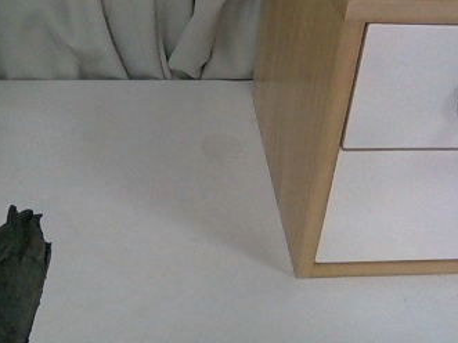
[request] Is the drawer seen at x=414, y=72 leftward or rightward of the gripper?
[reply] Should be right.
[request] What is the remaining forward travel for the fingers to reach the drawer seen at x=414, y=72? [cm] A rough figure will do.
[reply] That'd be 20 cm.
